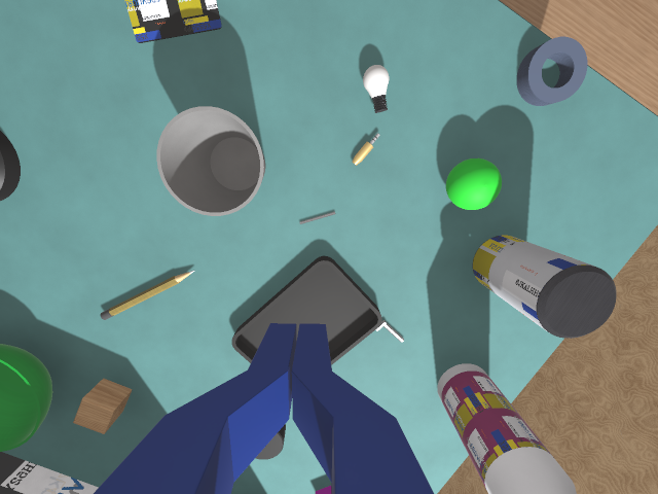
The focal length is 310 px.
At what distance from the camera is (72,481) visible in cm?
54.5

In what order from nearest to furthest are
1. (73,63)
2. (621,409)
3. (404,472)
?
(404,472) → (73,63) → (621,409)

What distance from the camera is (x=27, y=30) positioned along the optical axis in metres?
0.301

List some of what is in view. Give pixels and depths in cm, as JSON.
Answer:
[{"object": "tray", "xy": [315, 307], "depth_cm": 37.7}, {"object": "plug", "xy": [364, 150], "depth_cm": 32.7}, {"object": "ball", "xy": [473, 183], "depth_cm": 29.8}, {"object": "bulb", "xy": [376, 85], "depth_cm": 29.9}, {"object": "hex key", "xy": [391, 330], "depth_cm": 38.5}, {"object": "cup", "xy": [210, 161], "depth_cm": 33.1}]

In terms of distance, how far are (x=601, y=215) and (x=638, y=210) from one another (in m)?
0.043

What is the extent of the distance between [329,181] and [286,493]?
453mm

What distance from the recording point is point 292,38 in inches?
12.12

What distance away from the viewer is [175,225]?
0.352 meters

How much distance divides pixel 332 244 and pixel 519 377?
311mm

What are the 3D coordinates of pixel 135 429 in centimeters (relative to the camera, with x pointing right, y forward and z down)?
(-26.4, 42.0, 24.9)

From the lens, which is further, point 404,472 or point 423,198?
point 423,198

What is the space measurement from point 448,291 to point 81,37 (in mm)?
476

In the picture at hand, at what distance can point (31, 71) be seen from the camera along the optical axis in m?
0.310

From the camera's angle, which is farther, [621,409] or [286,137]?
[621,409]

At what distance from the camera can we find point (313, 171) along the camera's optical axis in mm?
340

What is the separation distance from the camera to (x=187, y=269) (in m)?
0.365

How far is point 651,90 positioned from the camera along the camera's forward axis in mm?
1085

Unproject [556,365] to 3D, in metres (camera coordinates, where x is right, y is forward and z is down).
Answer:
(0.448, 0.607, 0.234)
